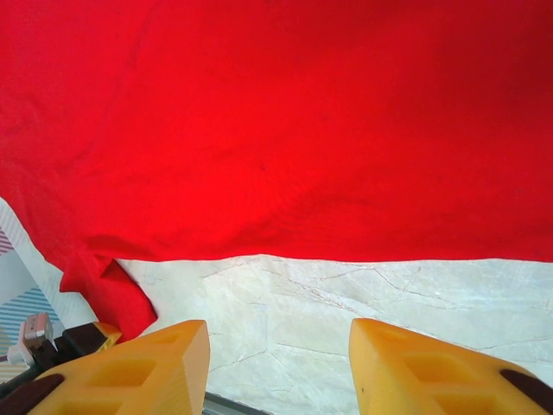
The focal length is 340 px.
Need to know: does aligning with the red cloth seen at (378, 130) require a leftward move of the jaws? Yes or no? no
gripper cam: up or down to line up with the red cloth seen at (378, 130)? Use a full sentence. To point straight at the red cloth seen at (378, 130), the robot's hand shifts in its camera picture up.
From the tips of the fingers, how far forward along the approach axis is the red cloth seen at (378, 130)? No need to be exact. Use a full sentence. Along the gripper's pointing direction, the red cloth seen at (378, 130) lies ahead of the fingertips by 3 inches.
